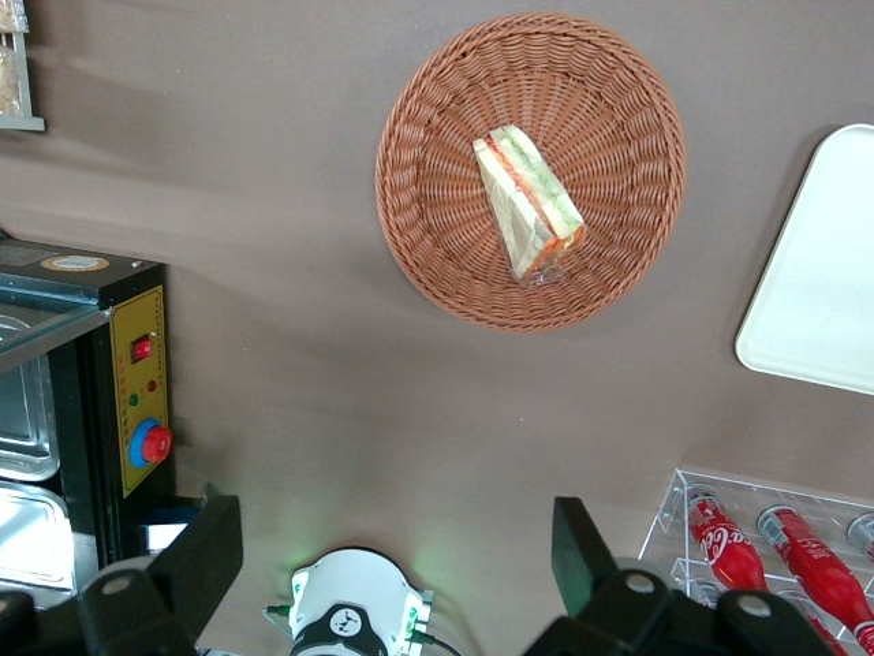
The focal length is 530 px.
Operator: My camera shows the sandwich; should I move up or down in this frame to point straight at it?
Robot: up
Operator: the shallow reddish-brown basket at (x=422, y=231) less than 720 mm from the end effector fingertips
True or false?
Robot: true
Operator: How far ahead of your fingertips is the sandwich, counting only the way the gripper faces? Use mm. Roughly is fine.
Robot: roughly 317 mm
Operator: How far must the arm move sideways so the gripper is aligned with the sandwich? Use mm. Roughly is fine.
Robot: right: 91 mm
